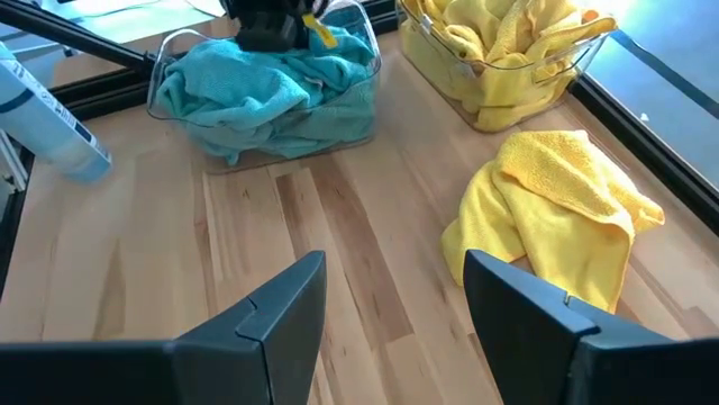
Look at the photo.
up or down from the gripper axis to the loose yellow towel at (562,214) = down
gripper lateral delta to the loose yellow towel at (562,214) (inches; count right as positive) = +7.3
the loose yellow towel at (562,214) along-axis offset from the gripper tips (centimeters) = 24.3
